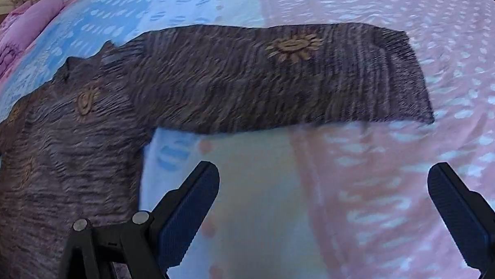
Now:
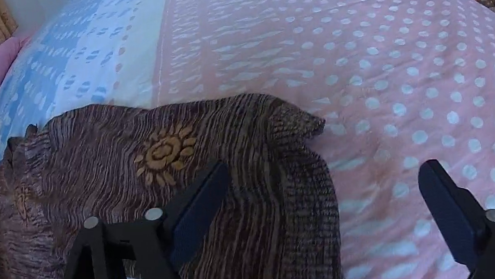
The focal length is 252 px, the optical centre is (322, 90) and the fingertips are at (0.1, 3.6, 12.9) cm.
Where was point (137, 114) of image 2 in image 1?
[255, 29]
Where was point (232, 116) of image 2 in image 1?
[350, 29]
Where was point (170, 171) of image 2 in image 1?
[305, 51]
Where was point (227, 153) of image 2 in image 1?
[350, 45]
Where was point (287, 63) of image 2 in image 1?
[378, 12]
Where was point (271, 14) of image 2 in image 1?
out of view
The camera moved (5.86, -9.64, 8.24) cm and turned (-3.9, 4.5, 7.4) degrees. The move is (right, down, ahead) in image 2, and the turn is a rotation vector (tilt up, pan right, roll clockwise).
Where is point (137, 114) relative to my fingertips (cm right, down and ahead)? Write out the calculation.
Same point in image 1: (255, 29)
Lens distortion: too large to triangulate
Depth by eye ≈ 17.8 cm
Right of the camera ≈ -16.5 cm
Down from the camera ≈ 2.1 cm
Offset = (right, down, depth) - fingertips = (-16.5, 2.1, 17.8) - (0.1, 3.6, 12.9) = (-16.6, -1.5, 4.9) cm
Would closing now pinch that exact spot? no
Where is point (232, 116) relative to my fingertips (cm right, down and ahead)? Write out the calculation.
Same point in image 1: (350, 29)
Lens distortion: small
Without the rotation = (350, 29) rotated by (3.9, -4.5, -7.4) degrees = (321, 9)
Parallax in y = 9 - 116 = -107 px
Pixels from centre = 9 - 90 = -81 px
Depth = (focal length × move down - pixels from centre × move ahead) / parallax = (252 × (-9.64) - (-81) × 8.24) / (-107) = (-2429.28 - (-667.44)) / (-107) = -1761.84 / (-107) = 16.5 cm
Right of the camera ≈ -6.2 cm
Down from the camera ≈ 1.7 cm
Offset = (right, down, depth) - fingertips = (-6.2, 1.7, 16.5) - (0.1, 3.6, 12.9) = (-6.3, -1.9, 3.6) cm
Would closing now pinch that exact spot? no
